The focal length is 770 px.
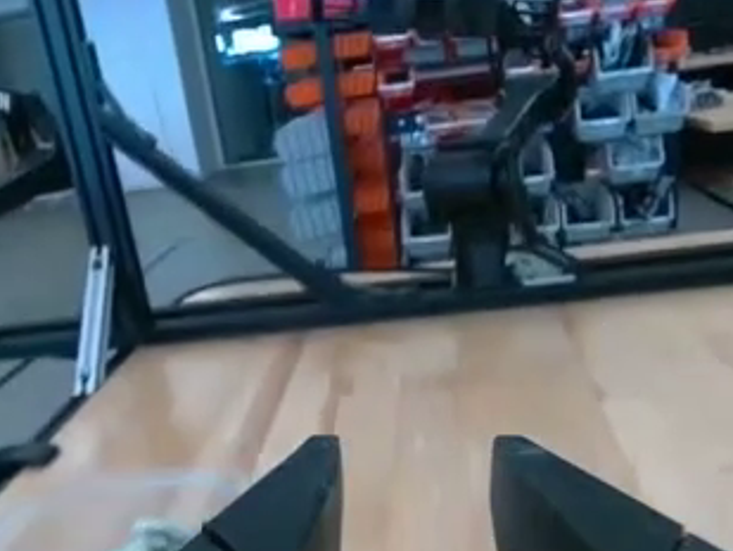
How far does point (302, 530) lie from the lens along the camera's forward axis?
7.3 cm

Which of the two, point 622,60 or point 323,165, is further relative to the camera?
point 323,165

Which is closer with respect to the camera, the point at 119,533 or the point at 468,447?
the point at 119,533

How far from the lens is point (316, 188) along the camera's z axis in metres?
3.23

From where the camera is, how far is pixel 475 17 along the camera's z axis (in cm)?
56.7

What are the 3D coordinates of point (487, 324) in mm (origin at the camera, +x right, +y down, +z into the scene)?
(108, 45, 698)

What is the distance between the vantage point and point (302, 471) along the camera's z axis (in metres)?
0.09

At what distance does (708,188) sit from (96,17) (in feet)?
13.31

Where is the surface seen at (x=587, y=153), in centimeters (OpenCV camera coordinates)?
(70.9, -39.0, 254.1)

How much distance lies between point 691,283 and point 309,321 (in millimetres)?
359

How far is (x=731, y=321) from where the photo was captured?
24.51 inches

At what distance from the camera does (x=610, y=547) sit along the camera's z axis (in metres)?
0.07

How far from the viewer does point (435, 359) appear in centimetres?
63.5

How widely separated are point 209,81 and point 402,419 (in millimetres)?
4973

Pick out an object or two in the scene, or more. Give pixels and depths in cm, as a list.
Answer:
- filled container [51, 526]: 45.5 cm

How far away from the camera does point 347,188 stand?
3.08 metres

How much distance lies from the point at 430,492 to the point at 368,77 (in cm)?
268.7

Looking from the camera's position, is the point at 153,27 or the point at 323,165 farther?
the point at 153,27
